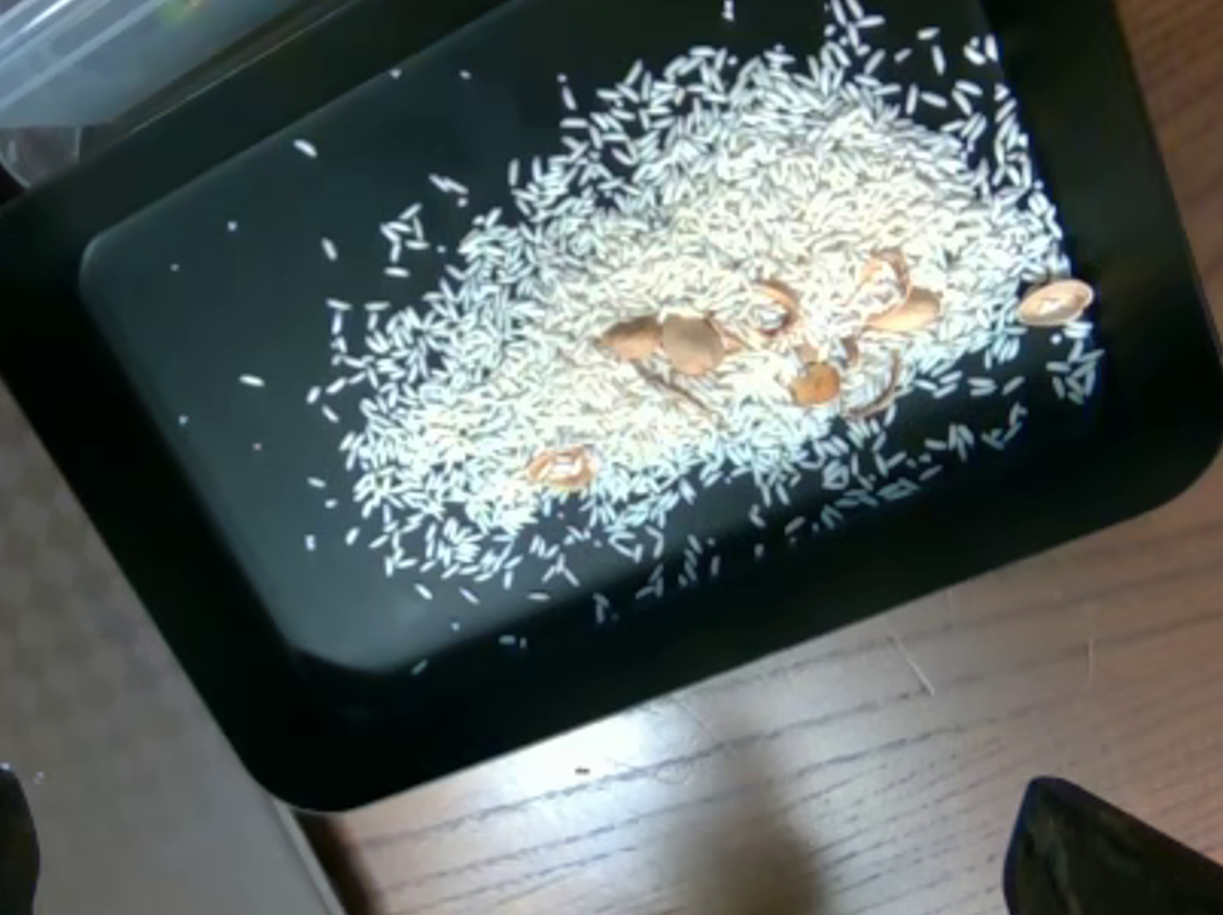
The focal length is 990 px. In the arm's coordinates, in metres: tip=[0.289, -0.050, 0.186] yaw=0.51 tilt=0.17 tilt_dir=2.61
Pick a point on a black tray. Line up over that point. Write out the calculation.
Black tray: at (123, 335)
Spot straight below the gripper: (572, 437)
Offset right in the image ≈ -0.131 m
Offset up in the image ≈ 0.026 m
Image right, in the arm's axes = (cos(yaw), sin(yaw)) = (cos(0.51), sin(0.51)) = (0.873, 0.488)
Image up, in the arm's axes = (-sin(yaw), cos(yaw)) = (-0.488, 0.873)
Move = offset right × image right + offset up × image up = -0.131 × (0.873, 0.488) + 0.026 × (-0.488, 0.873) = (-0.127, -0.041) m
Goal = tip + move = (0.289, -0.050) + (-0.127, -0.041) = (0.162, -0.091) m
Distance to move = √((-0.127)² + (-0.041)²) = 0.133 m
Already lined up (within 0.02 m)? 0.133 ≥ 0.02, so no
